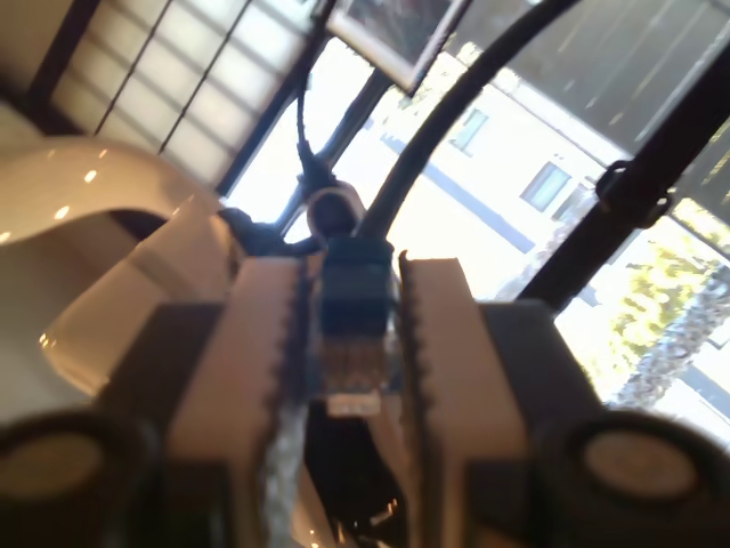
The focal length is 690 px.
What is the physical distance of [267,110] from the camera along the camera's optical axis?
2764 millimetres

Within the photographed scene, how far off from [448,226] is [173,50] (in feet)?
4.445

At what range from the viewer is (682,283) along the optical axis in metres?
2.751

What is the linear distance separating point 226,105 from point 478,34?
103.9 centimetres

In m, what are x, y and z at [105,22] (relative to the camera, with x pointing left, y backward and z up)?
(1.052, -2.872, 1.048)

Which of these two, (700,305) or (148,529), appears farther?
(700,305)

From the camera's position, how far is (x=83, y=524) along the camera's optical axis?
0.062 meters

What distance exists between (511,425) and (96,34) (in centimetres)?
320.5

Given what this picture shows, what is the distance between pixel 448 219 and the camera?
3.054 m

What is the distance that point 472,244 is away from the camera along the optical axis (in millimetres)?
3022

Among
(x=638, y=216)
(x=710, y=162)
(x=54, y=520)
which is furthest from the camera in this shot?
(x=710, y=162)

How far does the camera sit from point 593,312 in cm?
287.9

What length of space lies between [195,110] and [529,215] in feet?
4.766

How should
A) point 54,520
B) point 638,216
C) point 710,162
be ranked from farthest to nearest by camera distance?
point 710,162 → point 638,216 → point 54,520

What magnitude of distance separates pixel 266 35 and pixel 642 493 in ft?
9.317

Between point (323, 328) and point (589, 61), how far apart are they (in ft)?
9.637

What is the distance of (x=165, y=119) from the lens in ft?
9.595

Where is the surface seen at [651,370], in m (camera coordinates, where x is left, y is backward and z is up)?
(-1.185, -2.864, -0.376)

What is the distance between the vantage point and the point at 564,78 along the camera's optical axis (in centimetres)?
280.9

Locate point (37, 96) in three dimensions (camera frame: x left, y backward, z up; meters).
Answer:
(1.394, -3.006, 0.779)

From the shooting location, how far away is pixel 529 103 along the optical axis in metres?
2.871

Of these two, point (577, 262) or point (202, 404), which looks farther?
point (577, 262)
